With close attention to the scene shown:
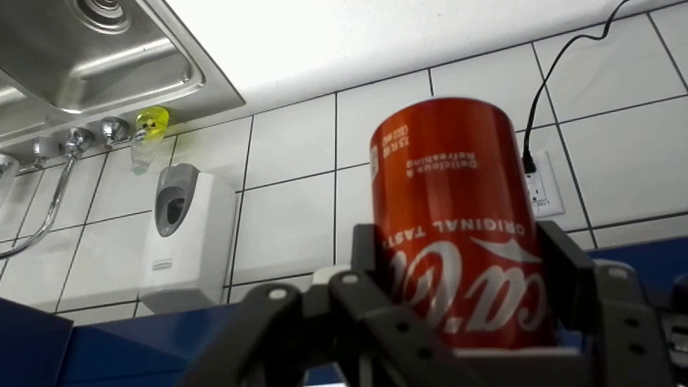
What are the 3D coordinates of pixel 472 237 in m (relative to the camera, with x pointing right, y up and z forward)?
(0.037, -0.013, 0.133)

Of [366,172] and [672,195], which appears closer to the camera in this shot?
[672,195]

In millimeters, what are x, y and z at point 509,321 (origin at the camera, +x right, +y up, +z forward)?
(45, -35, 122)

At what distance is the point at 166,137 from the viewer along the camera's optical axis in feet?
3.597

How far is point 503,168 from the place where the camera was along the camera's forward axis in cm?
14.9

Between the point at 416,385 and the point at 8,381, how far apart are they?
43.8cm

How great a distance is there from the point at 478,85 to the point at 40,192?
3.354 ft

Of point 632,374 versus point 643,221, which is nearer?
point 632,374

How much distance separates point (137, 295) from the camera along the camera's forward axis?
77.7cm

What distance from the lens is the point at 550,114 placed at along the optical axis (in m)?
0.753

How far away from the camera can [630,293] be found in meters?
0.109

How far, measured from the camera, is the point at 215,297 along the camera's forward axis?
2.556ft

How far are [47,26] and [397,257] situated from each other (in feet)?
3.428

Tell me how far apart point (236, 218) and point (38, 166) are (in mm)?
622

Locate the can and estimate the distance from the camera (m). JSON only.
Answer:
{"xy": [454, 184], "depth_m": 0.142}

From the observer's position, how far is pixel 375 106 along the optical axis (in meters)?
0.917

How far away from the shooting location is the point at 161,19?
2.810 ft

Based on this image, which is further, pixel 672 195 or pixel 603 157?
pixel 603 157
